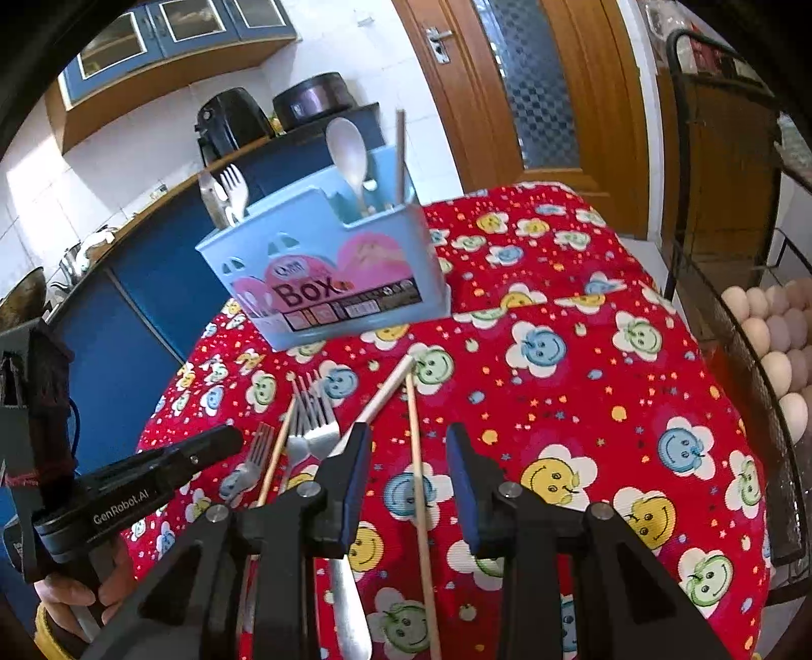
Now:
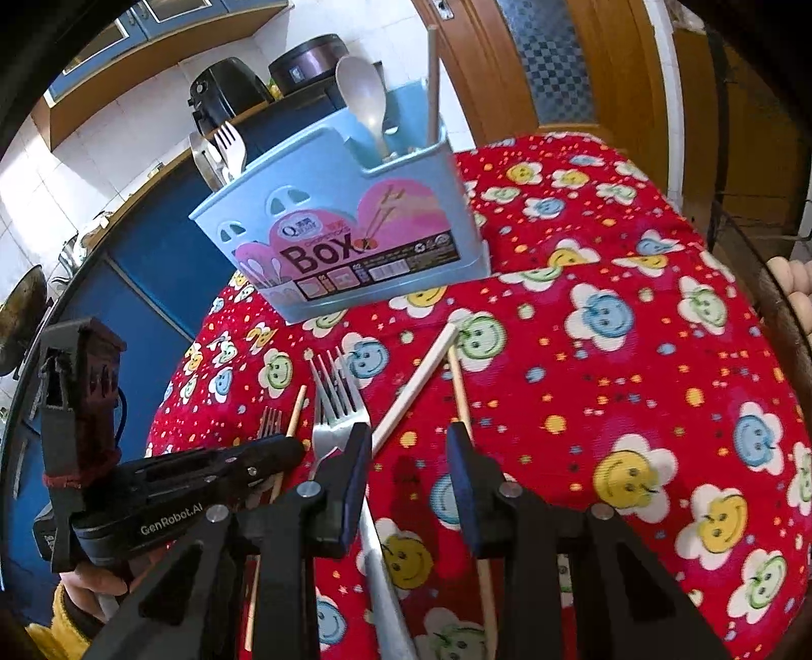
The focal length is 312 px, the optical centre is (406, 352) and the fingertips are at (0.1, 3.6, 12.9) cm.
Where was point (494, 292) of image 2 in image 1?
[447, 330]
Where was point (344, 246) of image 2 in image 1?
[326, 286]
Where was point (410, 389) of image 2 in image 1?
[372, 407]
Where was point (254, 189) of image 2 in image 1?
[253, 233]
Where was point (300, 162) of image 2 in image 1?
[292, 214]
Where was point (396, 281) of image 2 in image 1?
[367, 318]
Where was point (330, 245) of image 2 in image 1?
[314, 285]
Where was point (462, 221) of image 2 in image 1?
[424, 269]
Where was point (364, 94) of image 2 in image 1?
[349, 155]
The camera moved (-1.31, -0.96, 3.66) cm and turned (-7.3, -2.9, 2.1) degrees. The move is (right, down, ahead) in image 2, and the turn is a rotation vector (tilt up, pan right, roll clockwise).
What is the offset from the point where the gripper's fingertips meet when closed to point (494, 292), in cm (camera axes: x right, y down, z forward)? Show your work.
Same point in image 1: (447, 330)
Lens distortion: too large to triangulate
Estimated depth ≈ 17.7 cm
Right of the camera ≈ 5.1 cm
Down from the camera ≈ -3.6 cm
Offset = (right, down, depth) - fingertips = (5.1, -3.6, 17.7) - (0.1, 3.6, 12.9) = (5.0, -7.2, 4.8) cm
Between the fingers? no
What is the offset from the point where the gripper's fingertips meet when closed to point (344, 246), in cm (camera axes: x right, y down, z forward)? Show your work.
Same point in image 1: (326, 286)
Lens distortion: small
Corrected for the turn = (326, 286) rotated by (7.3, 2.9, -2.1) degrees = (337, 247)
Disparity in x = 337 - 344 = -7 px, too small to triangulate
Estimated depth ≈ 19.0 cm
Right of the camera ≈ -4.0 cm
Down from the camera ≈ -6.8 cm
Offset = (right, down, depth) - fingertips = (-4.0, -6.8, 19.0) - (0.1, 3.6, 12.9) = (-4.1, -10.4, 6.1) cm
Between the fingers? no
